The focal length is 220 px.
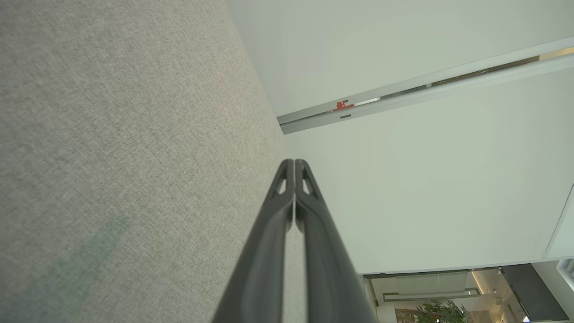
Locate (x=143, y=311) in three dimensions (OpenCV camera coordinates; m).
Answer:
(-0.094, 0.104, 0.136)

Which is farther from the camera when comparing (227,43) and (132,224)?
(227,43)

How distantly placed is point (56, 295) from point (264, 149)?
265 mm

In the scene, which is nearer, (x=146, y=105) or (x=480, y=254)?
(x=146, y=105)

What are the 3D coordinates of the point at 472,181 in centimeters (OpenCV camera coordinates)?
(69.0, 10.5, 78.9)

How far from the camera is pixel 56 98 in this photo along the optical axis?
0.375ft

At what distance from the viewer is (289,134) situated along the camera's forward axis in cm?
80.0

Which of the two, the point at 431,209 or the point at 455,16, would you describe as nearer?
the point at 455,16

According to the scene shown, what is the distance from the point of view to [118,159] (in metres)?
0.139

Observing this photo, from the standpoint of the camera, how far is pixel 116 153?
13.9cm

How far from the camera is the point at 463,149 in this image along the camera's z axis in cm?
72.6

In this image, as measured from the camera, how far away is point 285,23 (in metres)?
0.607

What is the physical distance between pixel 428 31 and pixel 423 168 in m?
0.460

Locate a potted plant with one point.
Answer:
[437,311]

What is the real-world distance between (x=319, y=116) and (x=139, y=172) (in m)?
0.652

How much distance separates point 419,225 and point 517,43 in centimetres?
74.1

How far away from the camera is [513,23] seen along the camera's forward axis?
515 millimetres

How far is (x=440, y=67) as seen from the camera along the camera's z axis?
60.2 centimetres
